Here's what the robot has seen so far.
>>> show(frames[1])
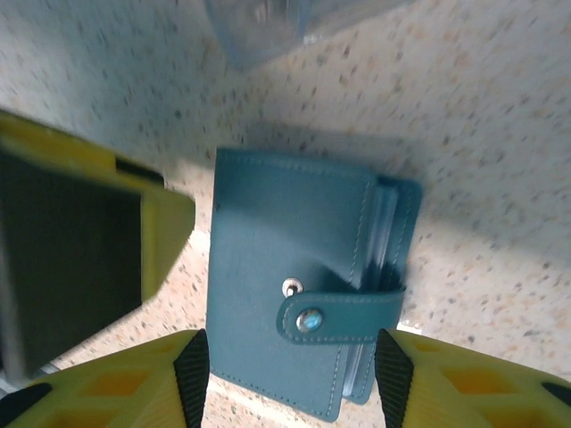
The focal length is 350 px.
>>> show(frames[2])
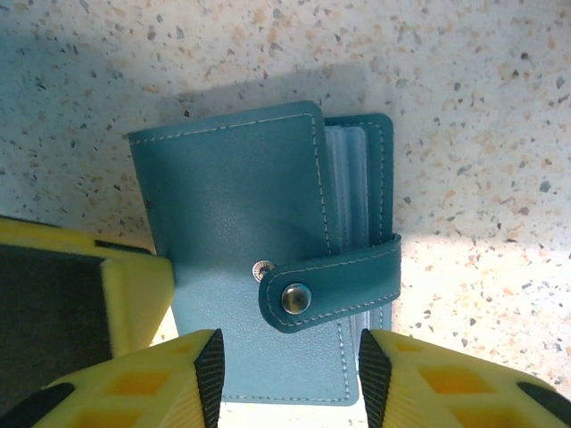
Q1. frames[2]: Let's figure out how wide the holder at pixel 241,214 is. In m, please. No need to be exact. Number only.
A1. 0.08

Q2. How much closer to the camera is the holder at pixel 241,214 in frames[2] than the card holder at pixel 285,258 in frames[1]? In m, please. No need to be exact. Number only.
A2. 0.03

